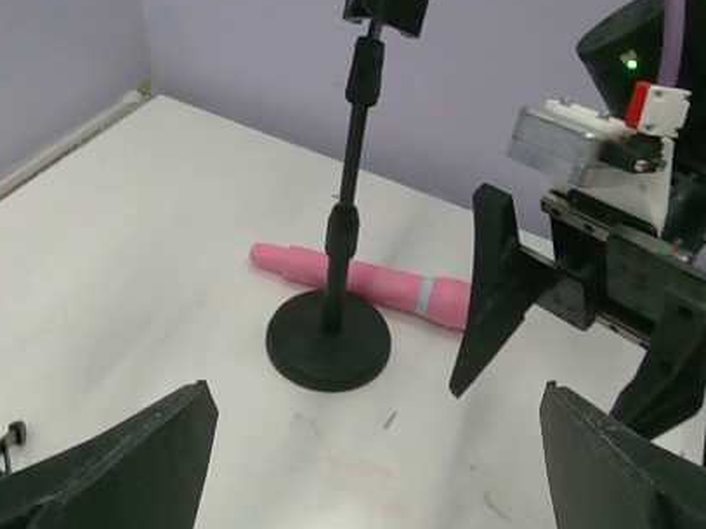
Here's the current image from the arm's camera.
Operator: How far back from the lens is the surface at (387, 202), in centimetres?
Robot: Approximately 77 centimetres
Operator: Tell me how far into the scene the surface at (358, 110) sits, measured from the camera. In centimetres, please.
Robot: Approximately 45 centimetres
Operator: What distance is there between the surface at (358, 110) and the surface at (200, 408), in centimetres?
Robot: Approximately 33 centimetres
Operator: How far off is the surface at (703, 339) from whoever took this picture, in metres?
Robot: Approximately 0.29 metres
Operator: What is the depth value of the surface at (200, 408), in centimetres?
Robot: Approximately 14 centimetres
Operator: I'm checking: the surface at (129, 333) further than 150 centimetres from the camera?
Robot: No
